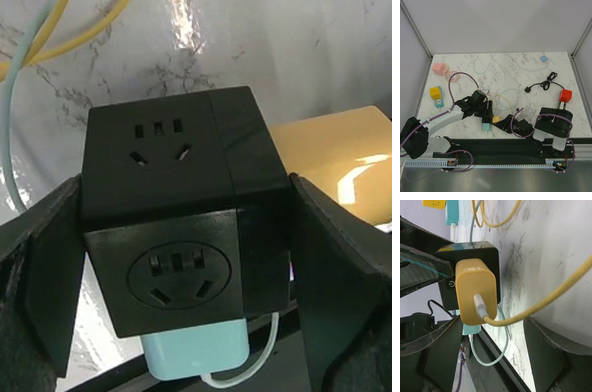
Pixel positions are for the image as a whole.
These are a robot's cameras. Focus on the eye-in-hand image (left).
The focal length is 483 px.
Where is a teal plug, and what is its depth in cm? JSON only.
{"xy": [187, 349], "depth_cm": 16.9}
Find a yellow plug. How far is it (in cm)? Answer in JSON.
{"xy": [341, 159], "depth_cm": 15.1}
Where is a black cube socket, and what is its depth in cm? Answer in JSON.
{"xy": [181, 202], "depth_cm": 12.8}
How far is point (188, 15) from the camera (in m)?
0.19
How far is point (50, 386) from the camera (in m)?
0.11
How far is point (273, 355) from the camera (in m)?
0.28
